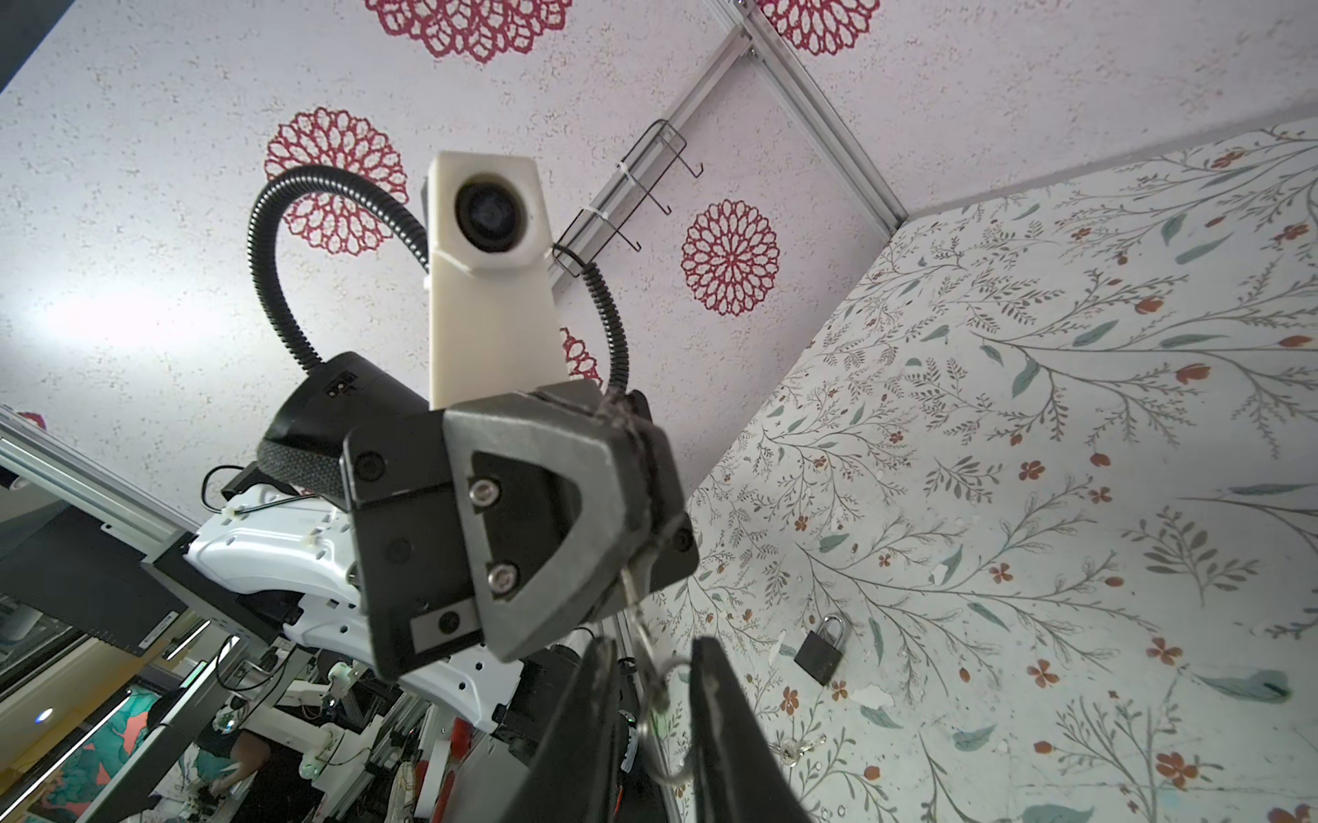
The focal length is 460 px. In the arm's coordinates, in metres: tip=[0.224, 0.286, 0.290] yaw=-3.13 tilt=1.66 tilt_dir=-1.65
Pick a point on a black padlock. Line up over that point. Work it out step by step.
Black padlock: at (824, 649)
Spot straight below the gripper: (649, 663)
Gap right in the picture ≈ -0.065 m, after correcting for the viewing angle (in raw pixels, the point is right of the landing spot)
Gap up in the picture ≈ 0.214 m
Picture right, in the arm's axes = (cos(yaw), sin(yaw)) = (cos(-3.13), sin(-3.13)) = (-1.000, -0.012)
Picture up, in the arm's axes = (-sin(yaw), cos(yaw)) = (0.012, -1.000)
Move = gap right × picture right + gap up × picture up = -0.065 × (-1.000, -0.012) + 0.214 × (0.012, -1.000) = (0.068, -0.213) m
Goal = tip + move = (0.224, 0.286) + (0.068, -0.213) = (0.292, 0.073) m
Length of the move = √(0.068² + (-0.213)²) = 0.224 m
Lined up already (within 0.02 m)? 0.224 ≥ 0.02, so no
